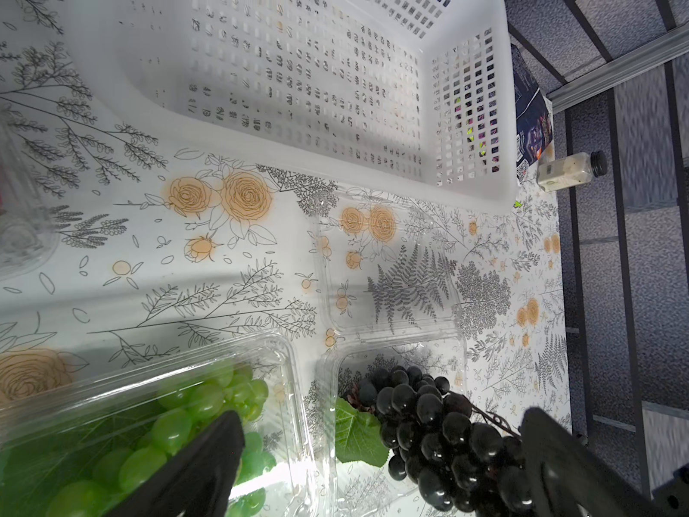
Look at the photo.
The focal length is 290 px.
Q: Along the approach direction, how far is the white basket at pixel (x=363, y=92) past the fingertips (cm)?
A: 28.6 centimeters
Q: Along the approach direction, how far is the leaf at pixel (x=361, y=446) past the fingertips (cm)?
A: 9.5 centimeters
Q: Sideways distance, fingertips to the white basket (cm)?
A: 1.5 centimeters left
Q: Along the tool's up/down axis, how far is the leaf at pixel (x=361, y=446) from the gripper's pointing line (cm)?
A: 16.6 centimeters down
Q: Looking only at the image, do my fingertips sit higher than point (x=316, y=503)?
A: yes
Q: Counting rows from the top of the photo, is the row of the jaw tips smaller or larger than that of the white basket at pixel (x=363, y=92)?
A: larger
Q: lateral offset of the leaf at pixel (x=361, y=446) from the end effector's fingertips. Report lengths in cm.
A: 1.5 centimeters left
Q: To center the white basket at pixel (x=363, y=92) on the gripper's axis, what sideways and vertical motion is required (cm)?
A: 1.5 centimeters left, 9.4 centimeters up
